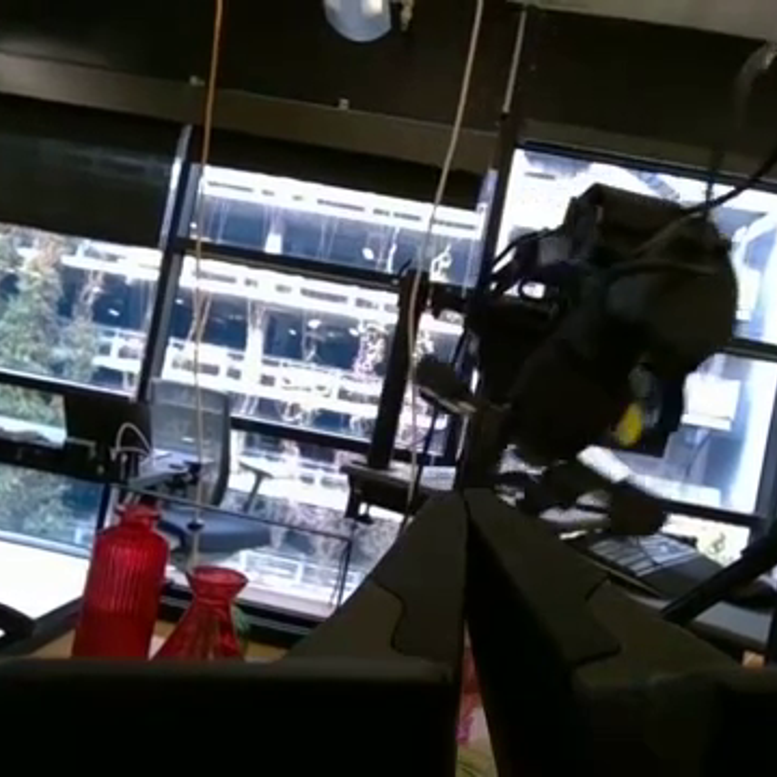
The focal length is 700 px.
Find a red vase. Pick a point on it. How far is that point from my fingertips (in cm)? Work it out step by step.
Where the fingertips would meet: at (457, 517), depth ≈ 11.0 cm
Red vase: at (119, 603), depth ≈ 42.0 cm
Forward = object depth − fingertip depth = 42.0 − 11.0 = 31.0 cm
Right of the fingertips ≈ -17.5 cm
Down from the fingertips ≈ 10.6 cm
Total distance = √(forward² + right² + down²) = √(31.0² + (-17.5)² + 10.6²) = 37.1 cm
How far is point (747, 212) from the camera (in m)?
3.357
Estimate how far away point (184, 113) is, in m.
3.217
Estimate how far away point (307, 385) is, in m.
3.302
